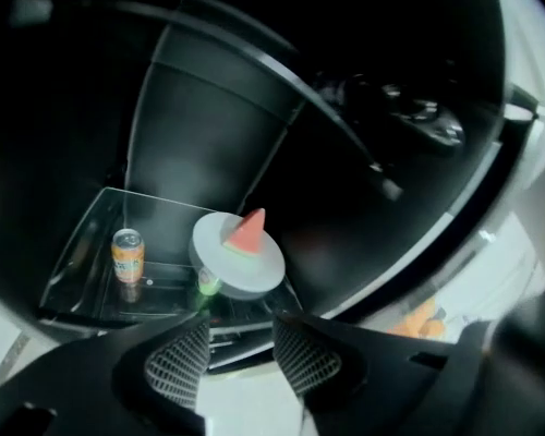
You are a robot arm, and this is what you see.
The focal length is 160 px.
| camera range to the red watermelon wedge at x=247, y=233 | 223 mm |
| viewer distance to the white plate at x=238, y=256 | 213 mm |
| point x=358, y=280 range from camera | 185 mm |
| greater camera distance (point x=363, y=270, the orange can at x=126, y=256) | the orange can at x=126, y=256 |
